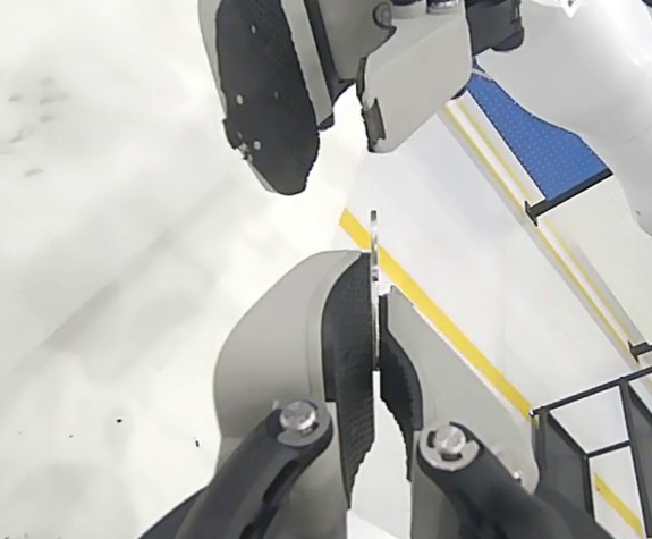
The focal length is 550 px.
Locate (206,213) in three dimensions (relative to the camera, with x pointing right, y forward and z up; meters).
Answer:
(-0.073, 0.347, 0.034)

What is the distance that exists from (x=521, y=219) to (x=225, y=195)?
3.523 m

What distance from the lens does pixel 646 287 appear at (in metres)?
4.021

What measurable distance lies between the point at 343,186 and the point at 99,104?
23.7 cm

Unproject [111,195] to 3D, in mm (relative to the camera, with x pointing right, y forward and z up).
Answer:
(-111, 297, 38)

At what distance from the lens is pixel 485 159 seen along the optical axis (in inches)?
133.15

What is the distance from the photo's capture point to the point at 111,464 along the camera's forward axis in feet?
0.777

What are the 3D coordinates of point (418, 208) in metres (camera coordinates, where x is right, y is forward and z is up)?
(0.415, 2.418, 0.273)

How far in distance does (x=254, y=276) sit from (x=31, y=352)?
0.497 feet

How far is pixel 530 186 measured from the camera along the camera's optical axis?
3566 mm

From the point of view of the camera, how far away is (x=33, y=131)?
0.912ft

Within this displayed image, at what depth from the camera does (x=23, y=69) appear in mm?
291

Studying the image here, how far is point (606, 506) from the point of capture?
99.85 inches

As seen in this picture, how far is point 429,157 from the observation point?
109.53 inches

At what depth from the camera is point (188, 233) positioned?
1.077 ft

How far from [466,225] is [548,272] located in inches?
45.97

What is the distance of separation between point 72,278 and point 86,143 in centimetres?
8.1
